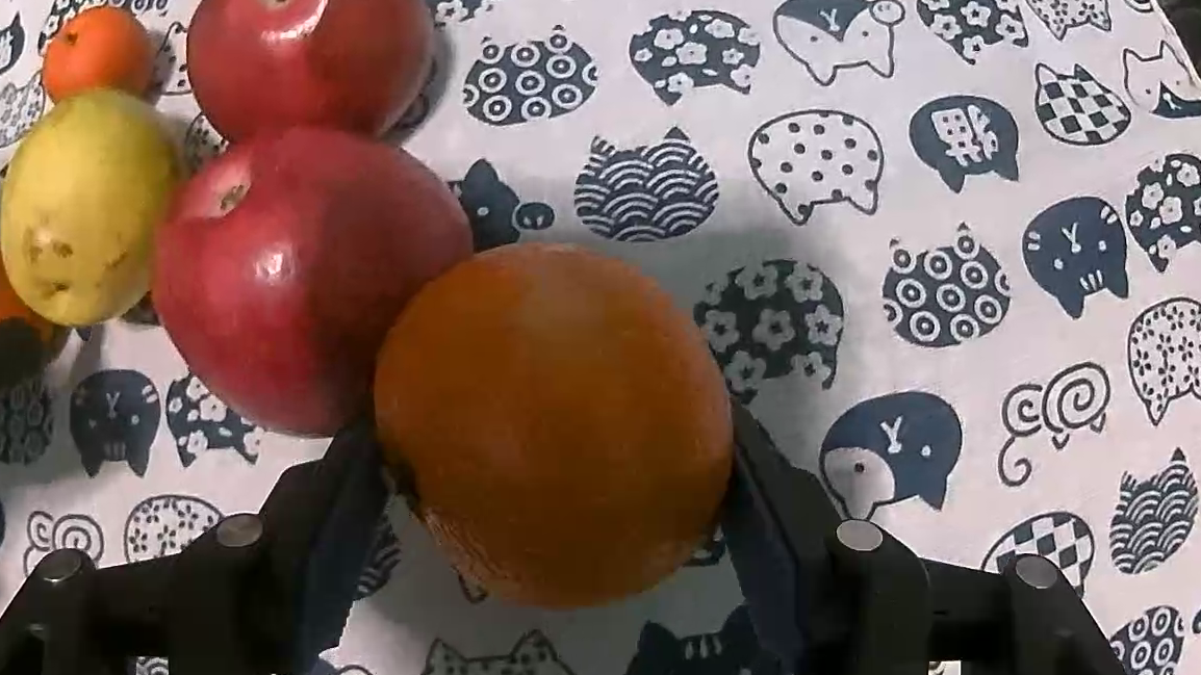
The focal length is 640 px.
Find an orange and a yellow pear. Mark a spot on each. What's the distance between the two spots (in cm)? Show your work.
Orange: at (550, 404), depth ~ 8.1 cm
Yellow pear: at (93, 174), depth ~ 14.2 cm
Gap across the image ~ 13.0 cm
Depth gap = 14.2 - 8.1 = 6.1 cm
Total distance = sqrt(gap across the image**2 + depth gap**2) = sqrt(13.0**2 + 6.1**2) = 14.4 cm
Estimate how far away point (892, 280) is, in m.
0.161
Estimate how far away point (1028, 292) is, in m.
0.149
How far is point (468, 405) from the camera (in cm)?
8.3
